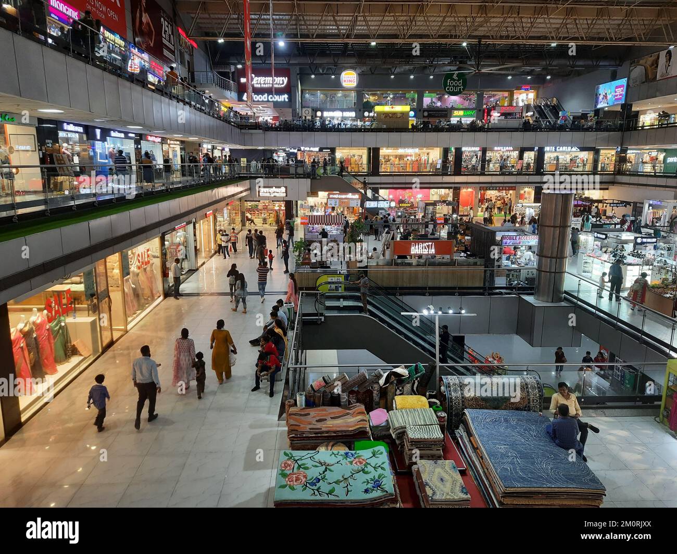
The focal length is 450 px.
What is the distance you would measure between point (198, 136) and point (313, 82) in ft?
77.3

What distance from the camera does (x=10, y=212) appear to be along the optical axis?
21.2ft

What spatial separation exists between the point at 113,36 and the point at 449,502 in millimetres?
17562

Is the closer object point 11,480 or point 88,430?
point 11,480

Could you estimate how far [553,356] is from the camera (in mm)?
15656

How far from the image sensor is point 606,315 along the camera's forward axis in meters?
13.2

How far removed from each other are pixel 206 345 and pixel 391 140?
25.8m

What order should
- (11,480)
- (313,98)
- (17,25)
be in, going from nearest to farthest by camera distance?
(11,480) → (17,25) → (313,98)

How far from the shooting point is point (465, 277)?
51.8 feet

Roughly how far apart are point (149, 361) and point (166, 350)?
10.9 ft

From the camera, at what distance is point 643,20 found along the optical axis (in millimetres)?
25188

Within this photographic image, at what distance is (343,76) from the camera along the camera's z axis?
32.3 meters

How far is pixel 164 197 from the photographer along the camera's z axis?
41.5ft

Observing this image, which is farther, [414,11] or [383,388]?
[414,11]

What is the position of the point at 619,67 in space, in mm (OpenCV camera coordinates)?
(21401, -15897, 33906)

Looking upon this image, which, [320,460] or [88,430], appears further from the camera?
[88,430]

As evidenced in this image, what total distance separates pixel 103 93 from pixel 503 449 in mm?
11085

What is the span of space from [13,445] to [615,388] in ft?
32.4

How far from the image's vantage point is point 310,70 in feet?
127

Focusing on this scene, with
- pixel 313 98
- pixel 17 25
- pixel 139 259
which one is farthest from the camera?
pixel 313 98

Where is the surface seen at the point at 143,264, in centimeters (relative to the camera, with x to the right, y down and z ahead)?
(-571, -37, 1305)

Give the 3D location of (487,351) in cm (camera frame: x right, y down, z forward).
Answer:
(549, 276, 1647)
